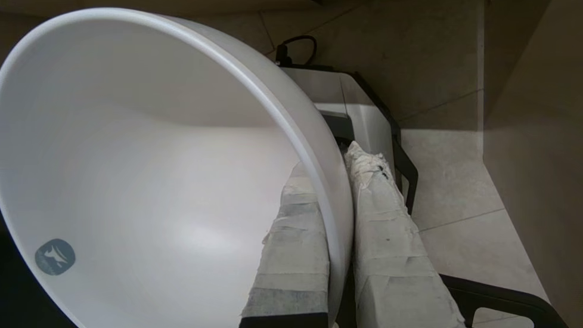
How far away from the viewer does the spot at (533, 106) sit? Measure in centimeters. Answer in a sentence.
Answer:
From the lens, the spot at (533, 106) is about 46.8 cm away.
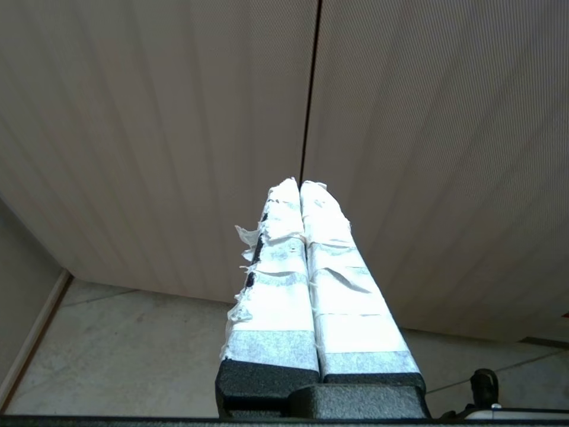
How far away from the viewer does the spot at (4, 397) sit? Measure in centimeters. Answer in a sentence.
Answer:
From the lens, the spot at (4, 397) is about 62.8 cm away.
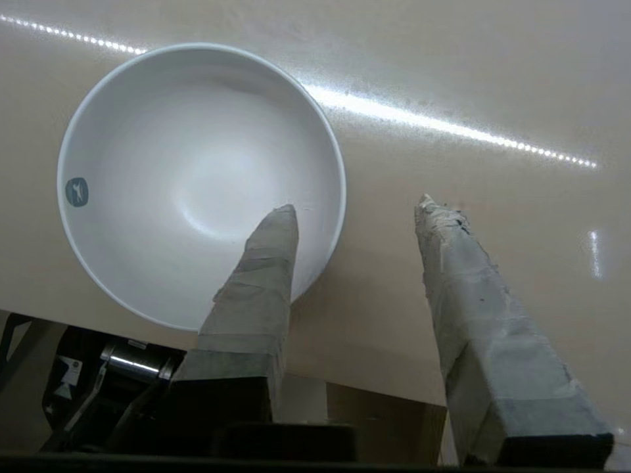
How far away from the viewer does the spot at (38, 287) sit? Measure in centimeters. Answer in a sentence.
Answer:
From the lens, the spot at (38, 287) is about 23.3 cm away.
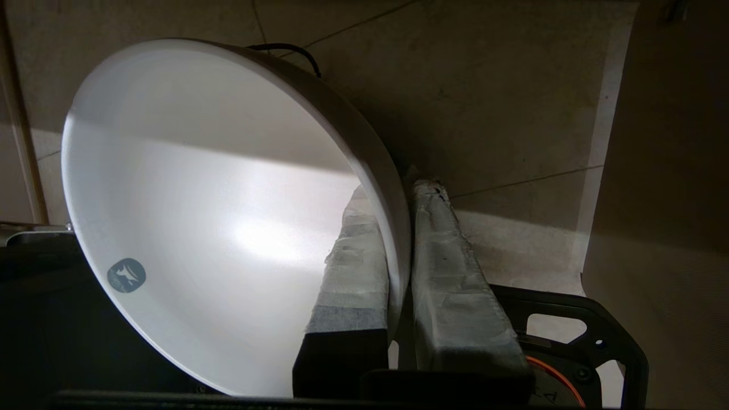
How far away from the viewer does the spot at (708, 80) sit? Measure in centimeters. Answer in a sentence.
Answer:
From the lens, the spot at (708, 80) is about 29.6 cm away.
